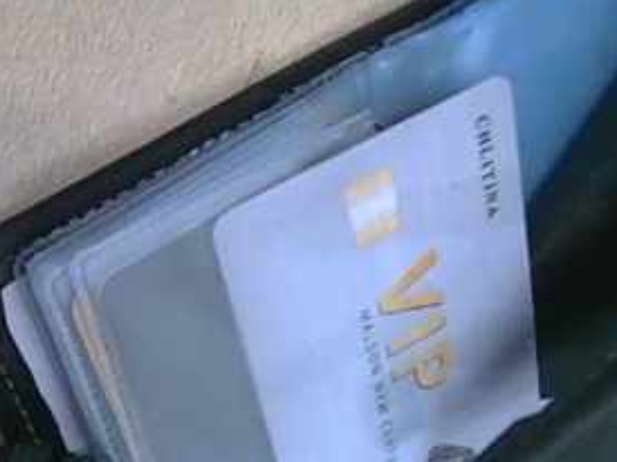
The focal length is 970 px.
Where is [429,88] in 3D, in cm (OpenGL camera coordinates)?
(1.8, 2.2, -16.4)

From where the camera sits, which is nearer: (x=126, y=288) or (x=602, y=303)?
(x=126, y=288)

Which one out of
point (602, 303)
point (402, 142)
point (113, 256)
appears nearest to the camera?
point (113, 256)

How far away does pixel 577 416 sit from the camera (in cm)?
15.0

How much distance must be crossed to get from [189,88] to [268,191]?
0.063 feet

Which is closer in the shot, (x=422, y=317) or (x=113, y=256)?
(x=113, y=256)

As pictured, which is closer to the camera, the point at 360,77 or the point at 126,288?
the point at 126,288

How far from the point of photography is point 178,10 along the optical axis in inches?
5.53

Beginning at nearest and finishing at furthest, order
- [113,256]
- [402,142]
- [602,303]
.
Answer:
[113,256]
[402,142]
[602,303]

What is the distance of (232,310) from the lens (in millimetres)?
147

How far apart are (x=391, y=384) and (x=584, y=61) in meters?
0.066

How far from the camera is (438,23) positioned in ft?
0.546

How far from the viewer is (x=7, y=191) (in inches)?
5.14

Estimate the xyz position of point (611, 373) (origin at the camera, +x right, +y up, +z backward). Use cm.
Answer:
(4.2, -2.1, -15.0)

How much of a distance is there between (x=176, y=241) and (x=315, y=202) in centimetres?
2.4

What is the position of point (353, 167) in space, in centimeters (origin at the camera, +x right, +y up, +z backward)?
(0.6, 0.9, -15.3)

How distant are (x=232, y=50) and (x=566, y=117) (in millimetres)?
68

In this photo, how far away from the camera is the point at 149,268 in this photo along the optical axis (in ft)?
0.446

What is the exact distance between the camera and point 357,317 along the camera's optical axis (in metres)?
0.162

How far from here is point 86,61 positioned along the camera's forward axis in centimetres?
13.3

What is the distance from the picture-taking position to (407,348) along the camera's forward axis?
0.560 ft

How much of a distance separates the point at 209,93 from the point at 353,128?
0.076 feet
